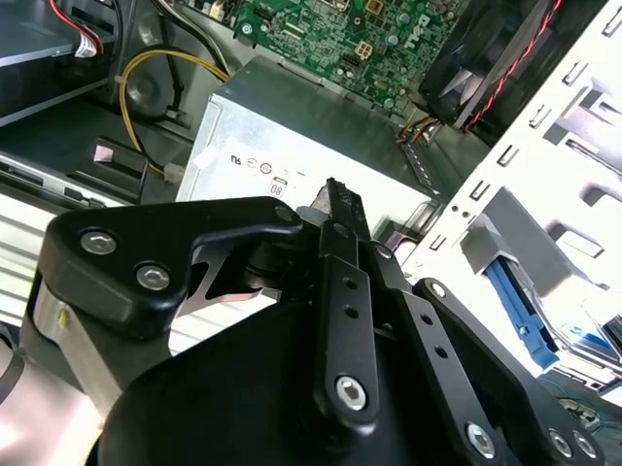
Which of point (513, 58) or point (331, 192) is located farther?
point (513, 58)

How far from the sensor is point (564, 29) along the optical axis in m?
0.168

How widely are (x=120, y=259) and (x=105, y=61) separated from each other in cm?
29.7

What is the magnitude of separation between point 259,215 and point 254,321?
36 mm

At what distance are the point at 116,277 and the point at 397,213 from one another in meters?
0.179

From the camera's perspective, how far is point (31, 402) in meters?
0.383

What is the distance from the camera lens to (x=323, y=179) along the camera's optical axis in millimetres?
217

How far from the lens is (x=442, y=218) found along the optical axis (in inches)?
8.37

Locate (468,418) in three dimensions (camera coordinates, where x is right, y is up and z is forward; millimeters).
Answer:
(28, -33, 66)

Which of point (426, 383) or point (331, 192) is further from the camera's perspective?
point (331, 192)

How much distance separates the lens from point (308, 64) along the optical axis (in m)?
0.316

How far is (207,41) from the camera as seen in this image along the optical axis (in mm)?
306

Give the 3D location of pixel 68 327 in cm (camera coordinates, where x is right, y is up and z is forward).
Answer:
(-4.6, -1.9, 7.3)

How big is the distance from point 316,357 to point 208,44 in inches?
12.02

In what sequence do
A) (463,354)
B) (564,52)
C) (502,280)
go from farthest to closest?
(502,280) > (564,52) > (463,354)

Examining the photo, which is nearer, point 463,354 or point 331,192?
point 463,354

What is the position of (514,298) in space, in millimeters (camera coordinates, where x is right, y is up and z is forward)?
(182, -61, 340)

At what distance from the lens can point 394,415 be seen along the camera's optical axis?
0.071 meters

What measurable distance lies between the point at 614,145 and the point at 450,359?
0.384 meters

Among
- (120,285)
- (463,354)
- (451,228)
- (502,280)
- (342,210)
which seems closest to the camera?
(120,285)

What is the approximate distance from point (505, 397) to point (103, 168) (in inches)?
8.84

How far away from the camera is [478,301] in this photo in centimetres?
46.5

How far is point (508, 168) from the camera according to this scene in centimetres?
19.4
